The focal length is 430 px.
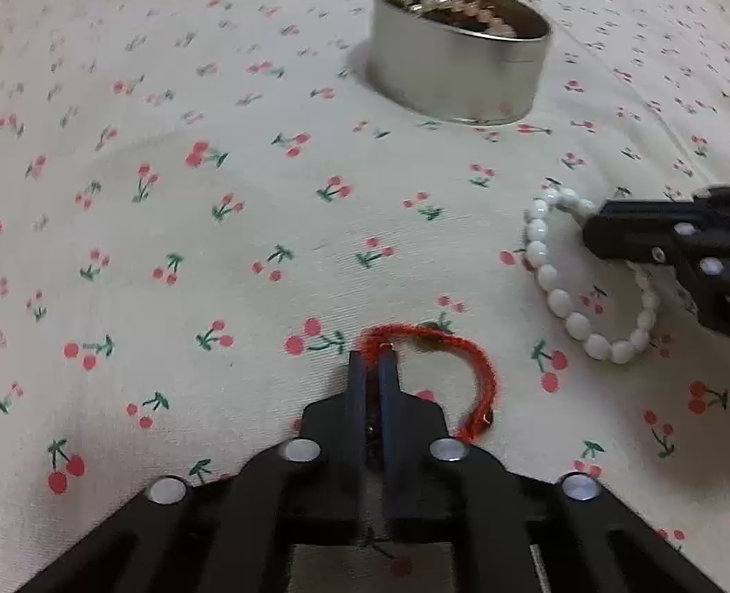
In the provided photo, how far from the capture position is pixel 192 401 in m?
0.118

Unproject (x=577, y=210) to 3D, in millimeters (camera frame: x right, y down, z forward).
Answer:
(87, -34, 159)

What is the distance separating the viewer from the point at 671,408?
0.119 metres

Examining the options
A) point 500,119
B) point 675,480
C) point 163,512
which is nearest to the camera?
point 163,512

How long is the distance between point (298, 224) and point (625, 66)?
10.11 inches

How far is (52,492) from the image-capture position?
0.095 m

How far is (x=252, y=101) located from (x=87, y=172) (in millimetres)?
86

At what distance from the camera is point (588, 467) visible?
4.38 inches

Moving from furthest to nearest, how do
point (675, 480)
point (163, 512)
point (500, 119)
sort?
point (500, 119)
point (675, 480)
point (163, 512)

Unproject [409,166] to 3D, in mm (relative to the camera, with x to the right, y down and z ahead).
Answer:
(18, -51, 164)

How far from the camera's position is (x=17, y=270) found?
138 mm

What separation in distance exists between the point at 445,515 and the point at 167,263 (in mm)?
124

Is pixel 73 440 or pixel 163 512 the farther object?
pixel 73 440

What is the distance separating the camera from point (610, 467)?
0.111 m

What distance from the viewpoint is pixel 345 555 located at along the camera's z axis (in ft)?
0.301

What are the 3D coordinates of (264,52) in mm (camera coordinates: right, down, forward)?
(-57, -137, 211)

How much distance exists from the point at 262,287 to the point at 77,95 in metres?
0.170

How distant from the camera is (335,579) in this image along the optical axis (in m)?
0.088

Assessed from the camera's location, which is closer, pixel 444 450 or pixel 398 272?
pixel 444 450

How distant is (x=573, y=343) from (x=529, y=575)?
100 mm

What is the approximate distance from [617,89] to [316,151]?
196 mm

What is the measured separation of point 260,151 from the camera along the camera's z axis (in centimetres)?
16.5

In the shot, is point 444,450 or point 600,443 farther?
point 600,443
